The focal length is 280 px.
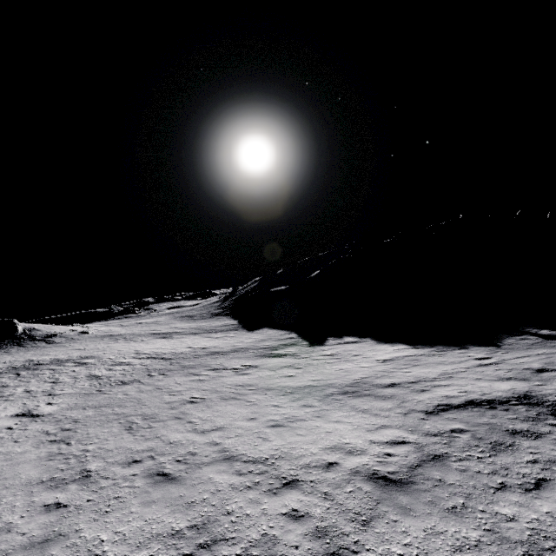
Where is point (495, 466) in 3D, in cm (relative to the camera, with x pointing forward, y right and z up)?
(717, 561, -485)

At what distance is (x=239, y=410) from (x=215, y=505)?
539 centimetres

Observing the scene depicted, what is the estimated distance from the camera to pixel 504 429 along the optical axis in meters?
8.59

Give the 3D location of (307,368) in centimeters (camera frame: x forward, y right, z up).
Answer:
(1727, 181, -564)

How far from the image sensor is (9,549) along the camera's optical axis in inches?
222

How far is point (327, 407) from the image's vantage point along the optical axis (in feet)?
38.3

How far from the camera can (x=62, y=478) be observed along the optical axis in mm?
7867

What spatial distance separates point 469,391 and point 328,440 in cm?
662

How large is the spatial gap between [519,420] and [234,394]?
36.4ft

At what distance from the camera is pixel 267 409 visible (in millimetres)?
11805

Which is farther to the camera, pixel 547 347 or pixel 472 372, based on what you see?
pixel 547 347

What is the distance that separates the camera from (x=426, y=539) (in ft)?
17.5

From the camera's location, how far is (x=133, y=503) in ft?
22.1

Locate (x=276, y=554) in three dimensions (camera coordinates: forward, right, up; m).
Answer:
(5.20, -0.02, -5.17)

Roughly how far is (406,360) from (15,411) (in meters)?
20.3

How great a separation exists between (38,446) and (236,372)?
1002 centimetres

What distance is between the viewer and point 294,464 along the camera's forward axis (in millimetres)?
7906

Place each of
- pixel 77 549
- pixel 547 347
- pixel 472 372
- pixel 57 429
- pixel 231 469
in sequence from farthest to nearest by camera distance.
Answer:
1. pixel 547 347
2. pixel 472 372
3. pixel 57 429
4. pixel 231 469
5. pixel 77 549

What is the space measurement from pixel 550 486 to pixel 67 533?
10.7m

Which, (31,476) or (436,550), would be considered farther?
(31,476)

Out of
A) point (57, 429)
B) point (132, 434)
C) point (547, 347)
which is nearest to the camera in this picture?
point (132, 434)

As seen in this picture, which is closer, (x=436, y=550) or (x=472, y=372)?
(x=436, y=550)

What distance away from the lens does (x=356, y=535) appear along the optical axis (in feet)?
18.0
